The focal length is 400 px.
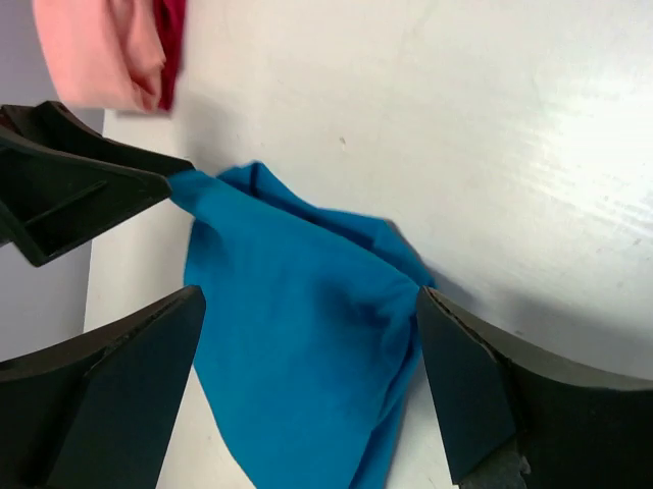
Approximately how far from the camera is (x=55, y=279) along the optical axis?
72.0 cm

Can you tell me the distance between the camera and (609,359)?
159mm

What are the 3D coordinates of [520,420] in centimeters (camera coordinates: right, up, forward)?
(3.5, -3.0, 7.1)

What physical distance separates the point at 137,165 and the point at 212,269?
0.10 m

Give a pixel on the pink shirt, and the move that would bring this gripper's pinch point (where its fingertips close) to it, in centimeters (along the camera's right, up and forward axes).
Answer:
(102,50), offset (-21.1, 21.1, 23.3)

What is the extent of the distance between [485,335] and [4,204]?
25.0 cm

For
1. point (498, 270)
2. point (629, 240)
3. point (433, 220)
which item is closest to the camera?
point (629, 240)

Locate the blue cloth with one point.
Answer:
[296, 345]

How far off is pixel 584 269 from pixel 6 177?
0.29 metres

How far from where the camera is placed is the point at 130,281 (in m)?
0.56

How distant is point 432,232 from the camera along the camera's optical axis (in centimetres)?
21.5

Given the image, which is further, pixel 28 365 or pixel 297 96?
pixel 297 96

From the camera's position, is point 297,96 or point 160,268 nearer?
point 297,96

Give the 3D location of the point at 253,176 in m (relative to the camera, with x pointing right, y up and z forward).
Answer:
(-0.060, 0.061, 0.327)

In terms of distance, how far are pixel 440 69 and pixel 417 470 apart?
22.2 cm

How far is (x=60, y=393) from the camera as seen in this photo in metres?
0.07

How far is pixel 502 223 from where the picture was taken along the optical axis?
188 mm

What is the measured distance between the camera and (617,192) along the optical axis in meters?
0.15

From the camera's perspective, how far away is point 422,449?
0.735 feet
